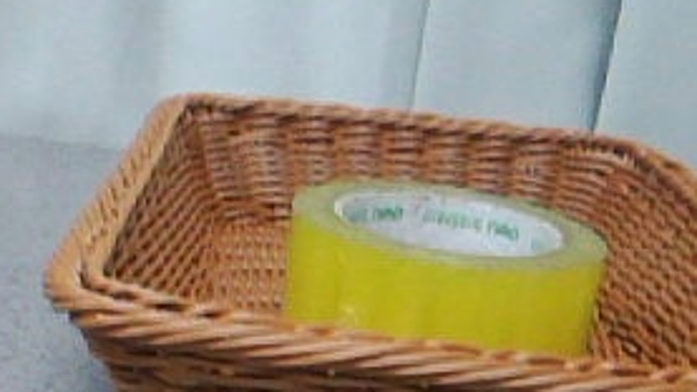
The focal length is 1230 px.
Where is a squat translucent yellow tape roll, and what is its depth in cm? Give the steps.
Position in the image: (403, 257)
Endpoints: (290, 243), (600, 284)
Span in pixels = sqrt((600 - 290)**2 + (284 - 243)**2) = 313 px
True span ~ 10.4 cm
Depth = focal length * true span / span in pixels = 1230 * 10.4 / 313 = 40.9 cm
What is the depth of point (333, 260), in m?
0.403
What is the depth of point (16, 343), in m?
0.452
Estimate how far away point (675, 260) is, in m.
0.499
